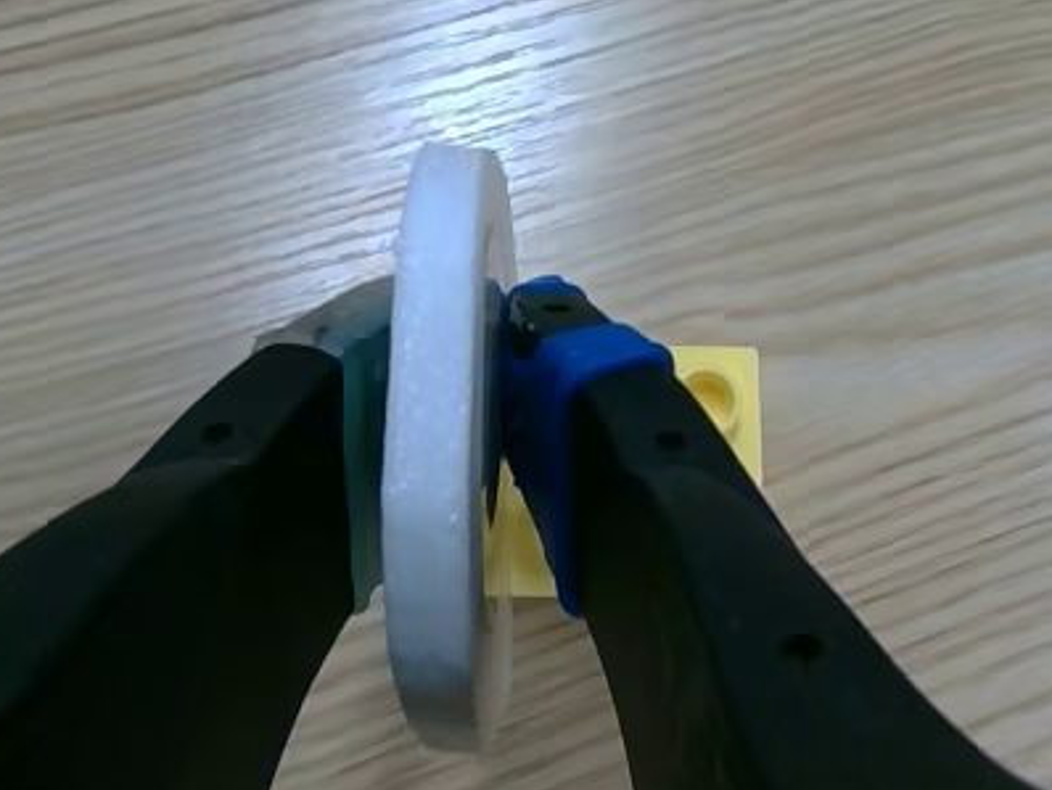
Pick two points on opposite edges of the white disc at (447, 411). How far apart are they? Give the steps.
Physical size ≈ 5.6 cm
Edge pixels: (443, 746), (451, 146)
Apparent size = √((451 - 443)² + (746 - 146)²) = 600 px
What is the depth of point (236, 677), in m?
0.08
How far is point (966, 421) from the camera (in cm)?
16.7
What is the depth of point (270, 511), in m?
0.09
